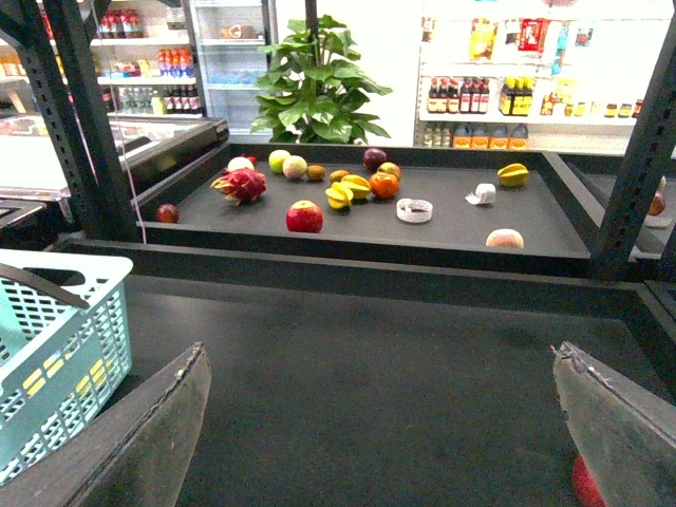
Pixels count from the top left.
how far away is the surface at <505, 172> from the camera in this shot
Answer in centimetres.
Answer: 129.6 centimetres
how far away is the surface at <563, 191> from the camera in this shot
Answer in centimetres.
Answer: 116.6 centimetres
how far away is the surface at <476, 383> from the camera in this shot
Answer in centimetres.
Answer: 64.2 centimetres
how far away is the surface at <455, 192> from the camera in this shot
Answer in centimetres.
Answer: 127.9 centimetres
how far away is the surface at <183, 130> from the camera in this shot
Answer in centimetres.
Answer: 143.9 centimetres
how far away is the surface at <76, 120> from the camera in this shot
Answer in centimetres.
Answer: 84.6 centimetres
